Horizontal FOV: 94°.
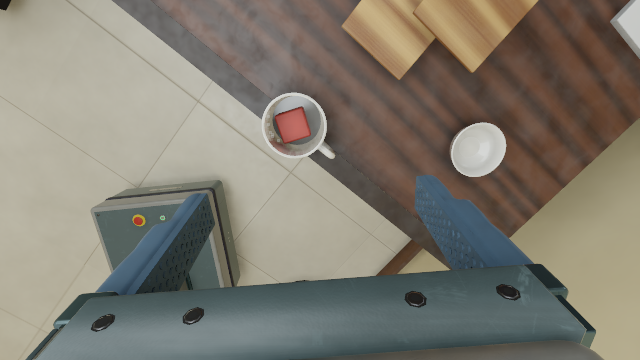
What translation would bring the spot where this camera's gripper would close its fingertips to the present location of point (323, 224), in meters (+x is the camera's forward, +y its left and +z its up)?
(1.297, -0.021, -0.206)

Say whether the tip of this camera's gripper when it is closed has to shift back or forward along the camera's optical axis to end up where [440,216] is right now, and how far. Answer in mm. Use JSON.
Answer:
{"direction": "back", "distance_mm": 34}

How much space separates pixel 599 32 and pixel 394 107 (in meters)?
0.379

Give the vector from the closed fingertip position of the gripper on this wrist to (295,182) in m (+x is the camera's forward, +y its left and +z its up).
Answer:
(1.231, 0.110, 0.000)

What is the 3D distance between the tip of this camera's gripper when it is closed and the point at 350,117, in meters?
0.419

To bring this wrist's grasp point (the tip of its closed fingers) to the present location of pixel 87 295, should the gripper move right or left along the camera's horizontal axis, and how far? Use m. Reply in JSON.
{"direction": "left", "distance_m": 0.066}

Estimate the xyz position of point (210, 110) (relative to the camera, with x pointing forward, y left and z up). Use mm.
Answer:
(1290, 471, 299)

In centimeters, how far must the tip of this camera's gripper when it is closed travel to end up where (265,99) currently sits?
41.8

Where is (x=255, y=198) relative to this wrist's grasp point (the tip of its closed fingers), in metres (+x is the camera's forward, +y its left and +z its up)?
(1.247, 0.300, -0.076)

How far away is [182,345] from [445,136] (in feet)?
1.940

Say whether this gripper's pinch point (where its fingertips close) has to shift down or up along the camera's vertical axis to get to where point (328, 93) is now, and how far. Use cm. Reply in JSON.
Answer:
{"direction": "up", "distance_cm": 16.8}

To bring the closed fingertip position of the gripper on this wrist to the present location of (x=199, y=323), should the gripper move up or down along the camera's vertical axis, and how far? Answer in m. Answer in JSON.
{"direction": "down", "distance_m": 0.020}

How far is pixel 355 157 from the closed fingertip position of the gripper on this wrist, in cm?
42.7

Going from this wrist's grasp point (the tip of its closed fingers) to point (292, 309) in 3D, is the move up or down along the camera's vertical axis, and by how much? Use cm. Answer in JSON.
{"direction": "down", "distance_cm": 1.8}

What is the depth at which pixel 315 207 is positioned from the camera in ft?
4.704

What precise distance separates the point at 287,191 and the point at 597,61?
1.116m

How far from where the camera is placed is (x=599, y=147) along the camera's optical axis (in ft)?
1.940

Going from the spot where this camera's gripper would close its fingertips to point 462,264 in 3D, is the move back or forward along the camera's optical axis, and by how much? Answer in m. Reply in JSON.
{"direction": "back", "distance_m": 0.052}

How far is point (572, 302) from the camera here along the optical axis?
78.2cm

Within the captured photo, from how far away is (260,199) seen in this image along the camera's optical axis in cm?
141.3
